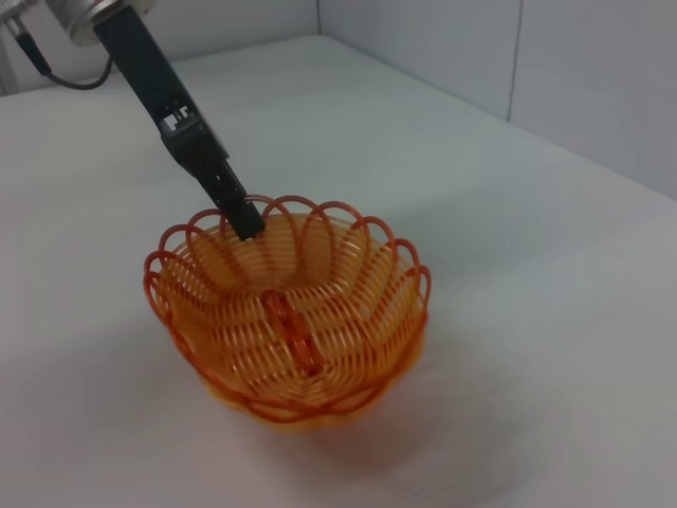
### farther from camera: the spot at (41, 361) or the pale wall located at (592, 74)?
pale wall located at (592, 74)

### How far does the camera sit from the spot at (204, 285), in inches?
14.2

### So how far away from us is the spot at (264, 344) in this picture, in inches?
13.0

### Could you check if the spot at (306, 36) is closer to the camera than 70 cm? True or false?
False

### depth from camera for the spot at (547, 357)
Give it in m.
0.336

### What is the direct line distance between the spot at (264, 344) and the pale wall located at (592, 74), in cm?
35.0

